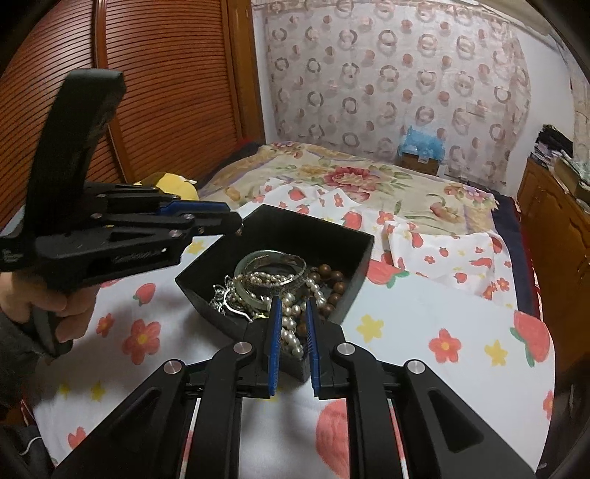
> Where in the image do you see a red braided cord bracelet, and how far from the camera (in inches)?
I can't tell, because I don't see any red braided cord bracelet.
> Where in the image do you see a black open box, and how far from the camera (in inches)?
[295, 228], 9.3 in
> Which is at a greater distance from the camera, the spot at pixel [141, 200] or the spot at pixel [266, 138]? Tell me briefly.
The spot at pixel [266, 138], I'd say.
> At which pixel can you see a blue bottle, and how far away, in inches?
I can't answer that: there isn't a blue bottle in the photo.
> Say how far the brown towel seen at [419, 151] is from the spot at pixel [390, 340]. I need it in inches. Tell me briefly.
I don't see a brown towel.
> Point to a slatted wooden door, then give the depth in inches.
[166, 92], 27.0 in
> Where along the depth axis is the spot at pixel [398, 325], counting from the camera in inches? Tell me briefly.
It's roughly 7.3 in from the lens.
